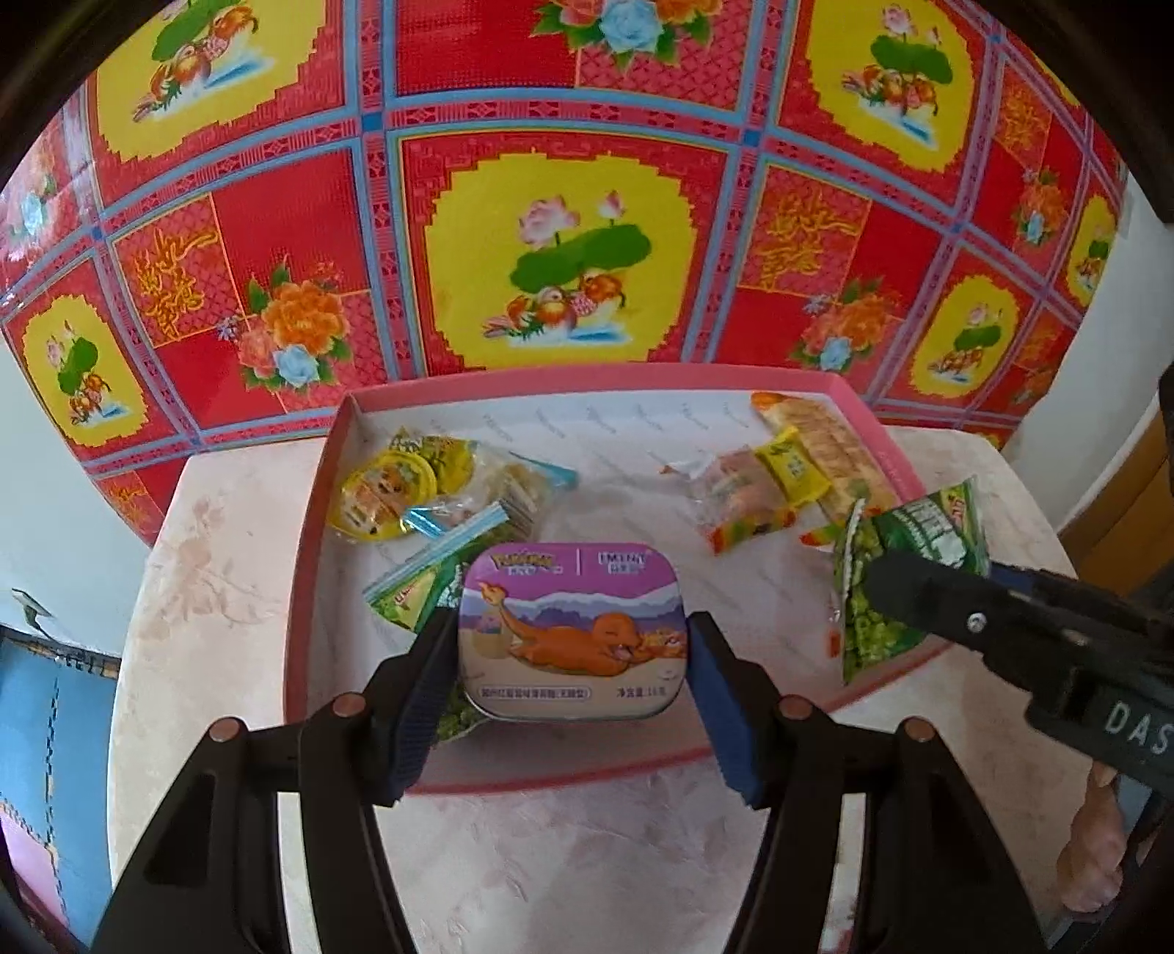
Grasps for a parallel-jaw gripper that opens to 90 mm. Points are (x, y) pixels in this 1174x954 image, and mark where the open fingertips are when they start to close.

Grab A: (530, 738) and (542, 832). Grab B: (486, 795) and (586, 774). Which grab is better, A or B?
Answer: A

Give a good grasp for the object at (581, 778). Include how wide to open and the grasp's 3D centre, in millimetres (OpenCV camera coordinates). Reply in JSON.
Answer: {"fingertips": [[543, 746], [555, 821]], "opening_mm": 26, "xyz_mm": [-6, 90, 122]}

